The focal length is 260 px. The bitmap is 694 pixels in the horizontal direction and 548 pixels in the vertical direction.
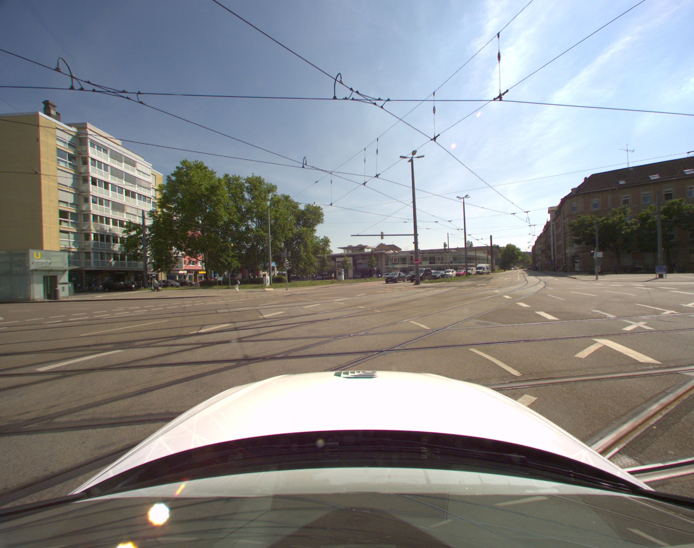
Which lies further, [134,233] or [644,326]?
[134,233]

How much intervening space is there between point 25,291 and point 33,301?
1.05 m

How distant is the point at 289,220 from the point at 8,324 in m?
37.8

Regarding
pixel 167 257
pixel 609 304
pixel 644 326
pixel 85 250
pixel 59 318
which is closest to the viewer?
pixel 644 326

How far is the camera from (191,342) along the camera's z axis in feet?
21.0

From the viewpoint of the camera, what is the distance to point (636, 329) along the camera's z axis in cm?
607

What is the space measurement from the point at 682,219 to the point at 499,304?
180ft

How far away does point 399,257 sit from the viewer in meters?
76.7

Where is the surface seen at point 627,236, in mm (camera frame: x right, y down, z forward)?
(43576, -5545, 41018)

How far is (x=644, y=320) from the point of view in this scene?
6979 mm

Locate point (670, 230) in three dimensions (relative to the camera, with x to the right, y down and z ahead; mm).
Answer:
(49883, -6429, 40603)

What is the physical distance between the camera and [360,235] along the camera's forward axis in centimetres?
3136

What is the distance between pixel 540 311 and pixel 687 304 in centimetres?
555

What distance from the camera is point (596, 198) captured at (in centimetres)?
4965

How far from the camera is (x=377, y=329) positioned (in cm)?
708

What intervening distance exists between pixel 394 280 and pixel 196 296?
22937mm

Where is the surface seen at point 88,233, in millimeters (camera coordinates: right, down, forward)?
(-37815, -5522, 37281)

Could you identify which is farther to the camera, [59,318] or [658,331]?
[59,318]

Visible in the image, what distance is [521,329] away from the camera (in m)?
6.38

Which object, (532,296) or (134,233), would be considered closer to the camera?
(532,296)

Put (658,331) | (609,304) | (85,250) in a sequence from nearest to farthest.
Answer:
(658,331)
(609,304)
(85,250)

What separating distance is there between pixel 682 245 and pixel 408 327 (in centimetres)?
6536

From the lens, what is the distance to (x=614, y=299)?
10930 millimetres
